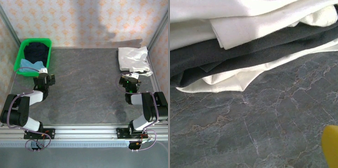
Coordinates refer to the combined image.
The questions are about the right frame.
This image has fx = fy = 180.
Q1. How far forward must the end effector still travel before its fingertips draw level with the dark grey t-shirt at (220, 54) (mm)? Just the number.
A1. 69

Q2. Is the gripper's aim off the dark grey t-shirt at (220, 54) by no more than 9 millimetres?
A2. No

